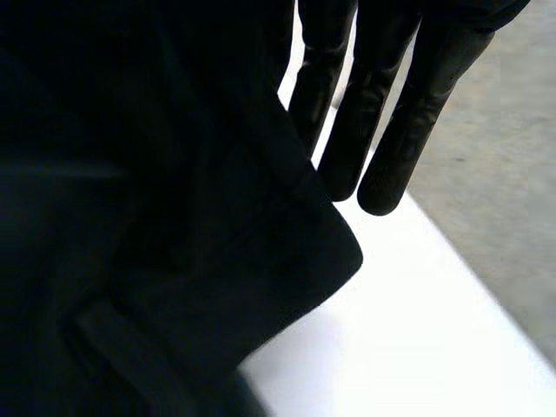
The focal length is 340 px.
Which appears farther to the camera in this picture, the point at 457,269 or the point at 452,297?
the point at 457,269

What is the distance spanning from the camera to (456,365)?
0.897 ft

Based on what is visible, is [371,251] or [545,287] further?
[545,287]

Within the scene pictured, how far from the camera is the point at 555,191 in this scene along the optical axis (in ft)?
1.48

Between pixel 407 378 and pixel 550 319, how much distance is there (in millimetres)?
323

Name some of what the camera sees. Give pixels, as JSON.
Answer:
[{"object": "cloth", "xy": [131, 218]}]

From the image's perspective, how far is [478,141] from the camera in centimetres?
55.2

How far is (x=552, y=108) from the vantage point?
0.48 metres

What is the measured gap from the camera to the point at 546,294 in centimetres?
42.9

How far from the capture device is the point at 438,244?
19.60 inches

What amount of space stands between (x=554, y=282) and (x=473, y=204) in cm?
15.2

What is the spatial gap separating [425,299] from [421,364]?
9.9 centimetres

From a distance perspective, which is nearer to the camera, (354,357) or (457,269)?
(354,357)

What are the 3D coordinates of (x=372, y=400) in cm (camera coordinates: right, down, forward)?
(5.4, 10.9, 19.0)

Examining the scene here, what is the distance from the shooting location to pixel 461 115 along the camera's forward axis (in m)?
0.59

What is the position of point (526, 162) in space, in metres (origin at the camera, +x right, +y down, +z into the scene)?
(0.361, -0.063, 0.488)

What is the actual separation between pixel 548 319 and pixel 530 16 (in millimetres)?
459

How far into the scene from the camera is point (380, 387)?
0.662 feet
